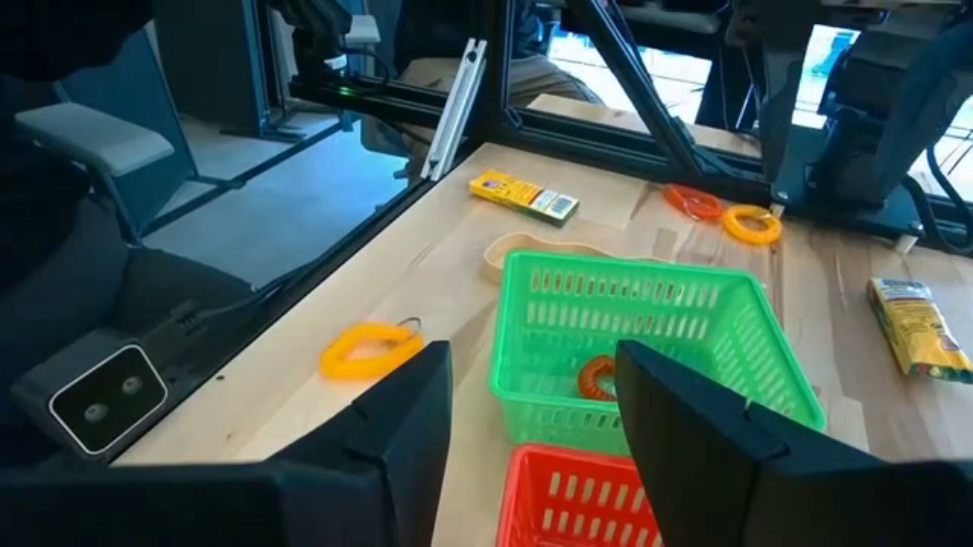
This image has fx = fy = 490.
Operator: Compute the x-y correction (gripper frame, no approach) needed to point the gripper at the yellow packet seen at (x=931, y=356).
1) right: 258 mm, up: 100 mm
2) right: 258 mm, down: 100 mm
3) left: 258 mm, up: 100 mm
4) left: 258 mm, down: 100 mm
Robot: 2) right: 258 mm, down: 100 mm
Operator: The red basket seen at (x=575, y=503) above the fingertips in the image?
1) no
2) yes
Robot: 1) no
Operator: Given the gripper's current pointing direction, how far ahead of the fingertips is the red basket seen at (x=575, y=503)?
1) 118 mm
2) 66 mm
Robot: 2) 66 mm
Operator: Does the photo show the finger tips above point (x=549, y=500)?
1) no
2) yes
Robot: 2) yes
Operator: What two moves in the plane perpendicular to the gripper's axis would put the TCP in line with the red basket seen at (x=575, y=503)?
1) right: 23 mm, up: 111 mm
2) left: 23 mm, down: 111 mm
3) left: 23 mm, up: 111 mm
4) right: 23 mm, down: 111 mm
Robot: 4) right: 23 mm, down: 111 mm
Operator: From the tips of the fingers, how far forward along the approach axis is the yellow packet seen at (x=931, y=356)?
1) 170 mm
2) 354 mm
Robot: 1) 170 mm
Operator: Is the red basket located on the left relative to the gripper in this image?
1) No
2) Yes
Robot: 1) No
